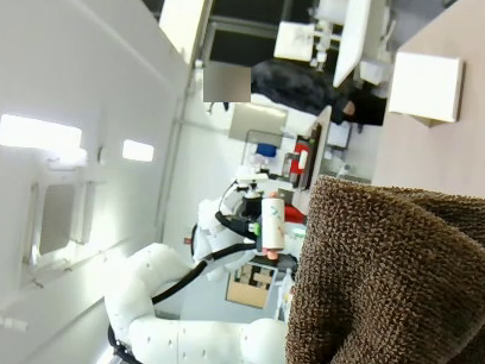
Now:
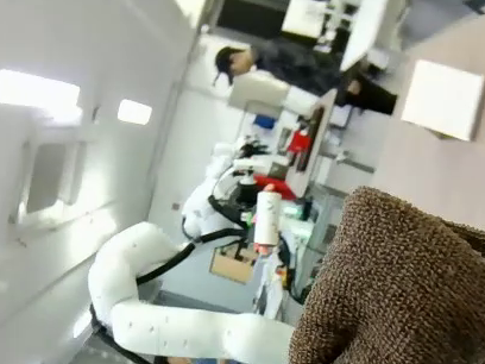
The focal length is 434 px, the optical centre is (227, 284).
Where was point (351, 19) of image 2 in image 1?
[339, 39]
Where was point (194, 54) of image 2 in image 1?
[191, 89]
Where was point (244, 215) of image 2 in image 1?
[251, 226]
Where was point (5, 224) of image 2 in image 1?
[19, 265]
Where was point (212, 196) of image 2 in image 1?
[219, 213]
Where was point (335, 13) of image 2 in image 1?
[324, 35]
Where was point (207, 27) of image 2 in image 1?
[201, 62]
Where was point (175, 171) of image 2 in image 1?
[183, 206]
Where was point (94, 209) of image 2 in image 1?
[107, 248]
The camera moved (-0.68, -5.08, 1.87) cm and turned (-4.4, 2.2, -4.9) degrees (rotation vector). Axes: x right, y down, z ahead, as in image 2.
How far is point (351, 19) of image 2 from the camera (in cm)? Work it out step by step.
In image 1: (339, 39)
Lens distortion: too large to triangulate
Depth ≈ 409.4 cm
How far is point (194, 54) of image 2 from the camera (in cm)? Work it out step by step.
In image 1: (191, 89)
Lens distortion: too large to triangulate
Depth ≈ 548.8 cm
